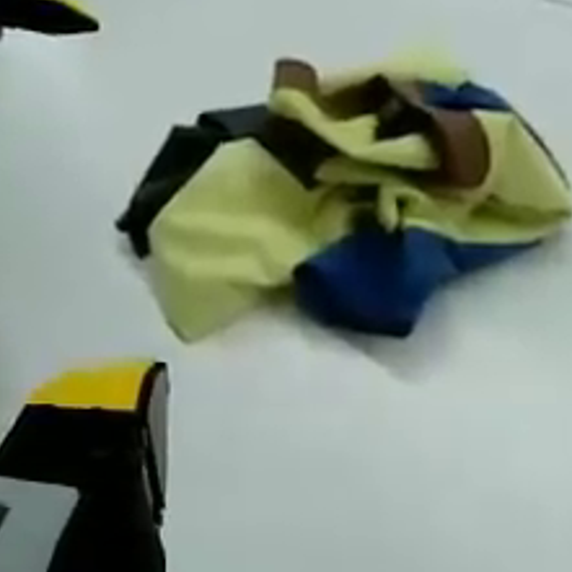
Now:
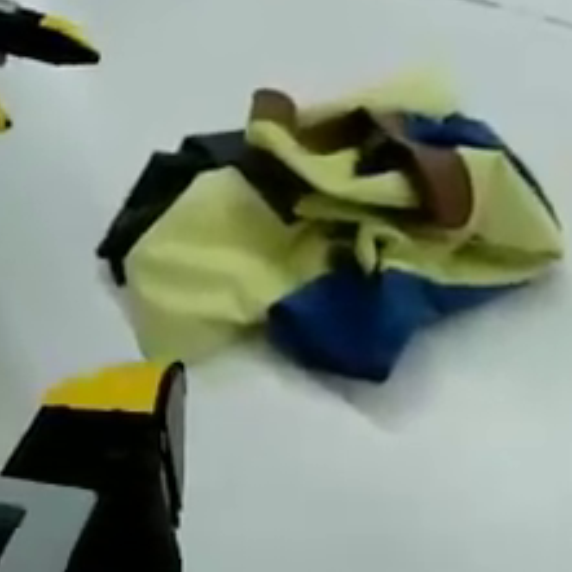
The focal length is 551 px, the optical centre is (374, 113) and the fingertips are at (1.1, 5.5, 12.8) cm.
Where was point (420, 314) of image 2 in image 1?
[440, 271]
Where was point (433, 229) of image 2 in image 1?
[451, 189]
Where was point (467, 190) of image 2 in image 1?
[484, 150]
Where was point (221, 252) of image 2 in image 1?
[244, 218]
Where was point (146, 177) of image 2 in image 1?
[165, 150]
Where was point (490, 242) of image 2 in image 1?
[505, 201]
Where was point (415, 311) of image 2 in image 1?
[435, 268]
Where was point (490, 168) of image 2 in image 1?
[505, 131]
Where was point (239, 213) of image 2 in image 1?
[261, 181]
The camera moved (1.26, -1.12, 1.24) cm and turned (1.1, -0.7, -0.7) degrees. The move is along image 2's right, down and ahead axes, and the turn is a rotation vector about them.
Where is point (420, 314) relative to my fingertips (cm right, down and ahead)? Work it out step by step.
Same point in image 1: (440, 271)
Lens distortion: too large to triangulate
Depth by eye: about 22.9 cm
Right of the camera: about 2.0 cm
Down from the camera: about 8.8 cm
Offset = (right, down, depth) - fingertips = (2.0, 8.8, 22.9) - (1.1, 5.5, 12.8) = (0.9, 3.3, 10.1) cm
Between the fingers? no
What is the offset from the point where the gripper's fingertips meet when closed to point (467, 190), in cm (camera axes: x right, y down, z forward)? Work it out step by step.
Same point in image 1: (484, 150)
Lens distortion: small
With the camera's turn undone = (484, 150) rotated by (-1.1, 0.7, 0.7) degrees = (491, 162)
Parallax in y = 162 - 190 = -28 px
Pixels from centre = 162 - 113 = 49 px
Depth = (focal length * move down - pixels from centre * move ahead) / parallax = (551 * (-1.12) - 49 * 1.24) / (-28) = (-617.12 - 60.76) / (-28) = -677.88 / (-28) = 24.2 cm
Right of the camera = (x - centre x) * depth / focal length = (467 - 374) * 24.2 / 551 = 4.1 cm
Down from the camera = (y - centre y) * depth / focal length = (190 - 113) * 24.2 / 551 = 3.4 cm
Offset = (right, down, depth) - fingertips = (4.1, 3.4, 24.2) - (1.1, 5.5, 12.8) = (3.0, -2.1, 11.4) cm
Between the fingers? no
